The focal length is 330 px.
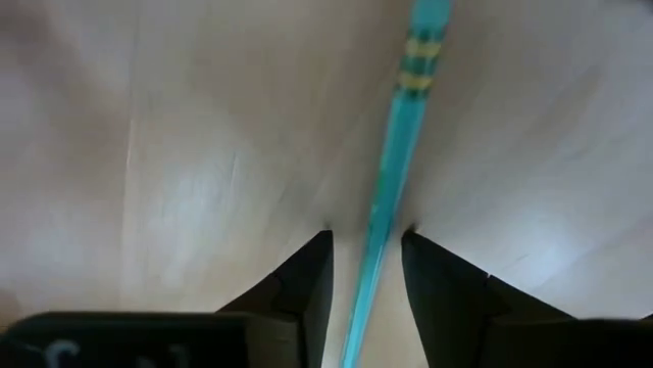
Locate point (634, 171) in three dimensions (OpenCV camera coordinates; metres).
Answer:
(0.084, -0.004, 0.090)

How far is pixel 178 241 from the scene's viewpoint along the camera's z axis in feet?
0.395

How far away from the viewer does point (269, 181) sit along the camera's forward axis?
0.101 m

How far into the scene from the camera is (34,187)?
0.361ft

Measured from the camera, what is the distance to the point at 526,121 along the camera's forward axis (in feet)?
0.277

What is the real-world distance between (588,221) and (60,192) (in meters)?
0.172

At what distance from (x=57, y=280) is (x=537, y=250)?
19.1 cm

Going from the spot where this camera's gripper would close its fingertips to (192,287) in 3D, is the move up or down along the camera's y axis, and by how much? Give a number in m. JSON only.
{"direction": "down", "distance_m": 0.023}

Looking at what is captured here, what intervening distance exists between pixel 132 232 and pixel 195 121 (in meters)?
0.057

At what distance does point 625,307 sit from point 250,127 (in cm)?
15.2

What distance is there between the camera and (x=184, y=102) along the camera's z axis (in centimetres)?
8.7

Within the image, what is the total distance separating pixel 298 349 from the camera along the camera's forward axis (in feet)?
0.215

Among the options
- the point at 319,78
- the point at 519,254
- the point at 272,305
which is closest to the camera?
the point at 272,305

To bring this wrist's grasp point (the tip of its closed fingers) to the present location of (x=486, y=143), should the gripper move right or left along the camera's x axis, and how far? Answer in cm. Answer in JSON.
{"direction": "right", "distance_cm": 3.2}

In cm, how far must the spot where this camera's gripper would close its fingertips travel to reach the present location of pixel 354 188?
2.1

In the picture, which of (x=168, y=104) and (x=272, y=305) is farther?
(x=168, y=104)

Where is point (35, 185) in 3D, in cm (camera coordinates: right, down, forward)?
(-9.8, 0.0, 10.9)

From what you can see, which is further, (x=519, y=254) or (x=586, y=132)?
(x=519, y=254)

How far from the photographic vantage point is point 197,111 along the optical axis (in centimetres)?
8.9

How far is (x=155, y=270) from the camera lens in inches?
5.17

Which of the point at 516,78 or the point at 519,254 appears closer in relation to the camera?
the point at 516,78

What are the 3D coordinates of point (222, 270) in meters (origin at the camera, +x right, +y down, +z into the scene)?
(-0.042, 0.033, 0.129)

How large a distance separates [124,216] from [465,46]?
118 millimetres

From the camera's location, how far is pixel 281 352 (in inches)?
2.08

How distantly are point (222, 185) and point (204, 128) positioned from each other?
0.020m

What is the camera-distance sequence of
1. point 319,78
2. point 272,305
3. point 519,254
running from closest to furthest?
1. point 272,305
2. point 319,78
3. point 519,254

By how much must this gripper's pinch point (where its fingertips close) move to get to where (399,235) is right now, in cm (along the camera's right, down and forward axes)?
(1.3, -0.3, 0.1)
